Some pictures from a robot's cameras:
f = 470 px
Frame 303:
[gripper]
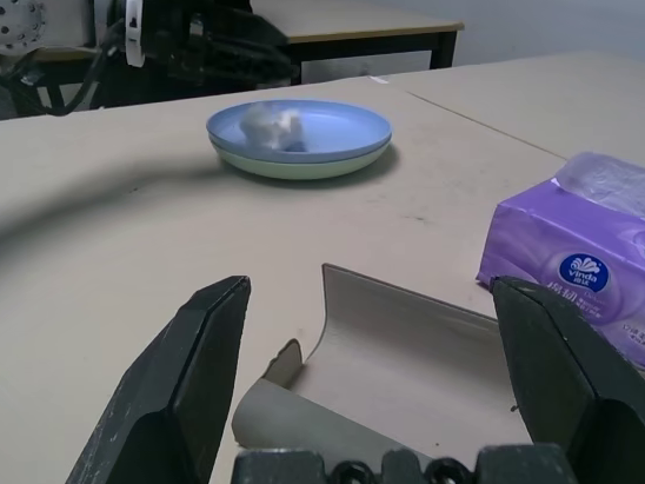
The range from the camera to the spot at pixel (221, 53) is 37.5 centimetres.
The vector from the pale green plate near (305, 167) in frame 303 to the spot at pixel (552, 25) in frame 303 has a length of 127.8 centimetres.
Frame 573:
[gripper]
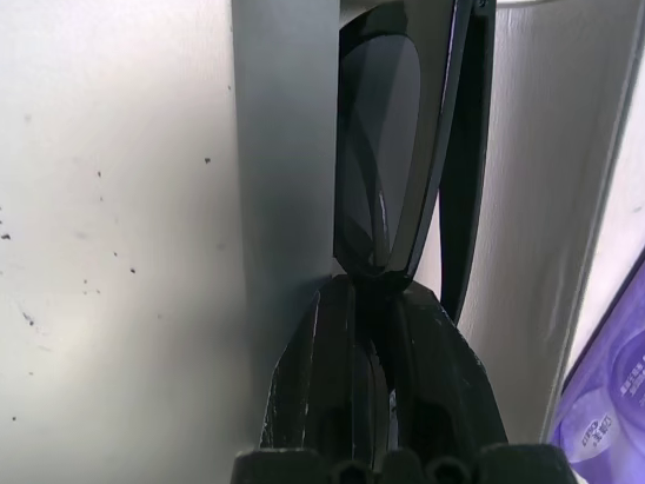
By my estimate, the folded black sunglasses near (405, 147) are 10.7 centimetres from the camera.
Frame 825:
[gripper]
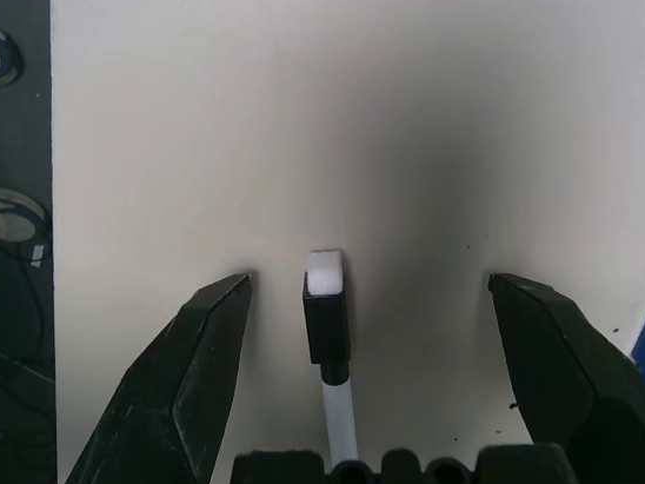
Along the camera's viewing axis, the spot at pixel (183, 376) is 8.2 centimetres out.
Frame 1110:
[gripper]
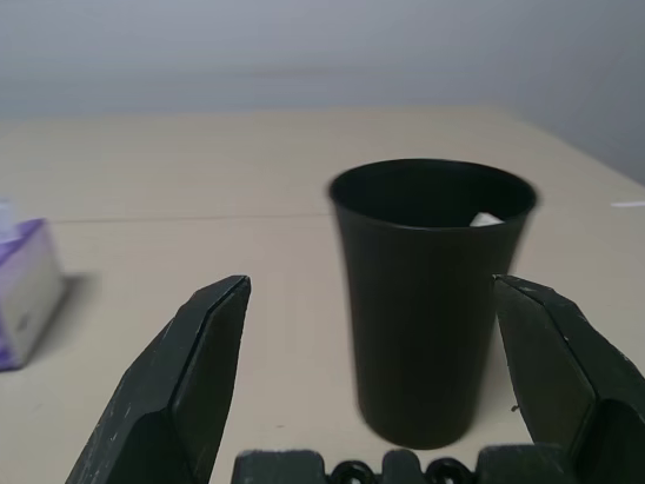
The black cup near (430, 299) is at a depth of 17.5 centimetres.
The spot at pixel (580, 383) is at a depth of 8.0 centimetres.
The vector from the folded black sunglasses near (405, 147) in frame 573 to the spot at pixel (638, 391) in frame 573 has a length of 15.5 centimetres.
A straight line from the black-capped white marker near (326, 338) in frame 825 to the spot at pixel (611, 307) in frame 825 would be 8.8 centimetres long.
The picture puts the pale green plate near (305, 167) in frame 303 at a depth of 42.2 centimetres.
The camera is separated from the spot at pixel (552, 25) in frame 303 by 134.8 centimetres.
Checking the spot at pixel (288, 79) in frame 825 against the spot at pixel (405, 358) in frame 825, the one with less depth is the spot at pixel (288, 79) in frame 825.
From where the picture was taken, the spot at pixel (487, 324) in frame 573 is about 16.3 centimetres away.
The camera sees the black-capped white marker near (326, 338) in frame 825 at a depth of 13.4 centimetres.
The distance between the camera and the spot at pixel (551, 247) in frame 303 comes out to 26.5 centimetres.
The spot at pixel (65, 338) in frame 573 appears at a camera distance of 13.8 centimetres.
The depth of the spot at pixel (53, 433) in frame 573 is 14.7 centimetres.
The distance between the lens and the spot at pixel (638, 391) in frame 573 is 18.3 centimetres.
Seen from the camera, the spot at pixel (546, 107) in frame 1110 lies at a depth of 117.3 centimetres.
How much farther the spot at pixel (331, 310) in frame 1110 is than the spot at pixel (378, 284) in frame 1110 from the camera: 13.8 centimetres.
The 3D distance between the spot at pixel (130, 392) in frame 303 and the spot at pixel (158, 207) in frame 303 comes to 34.6 centimetres.
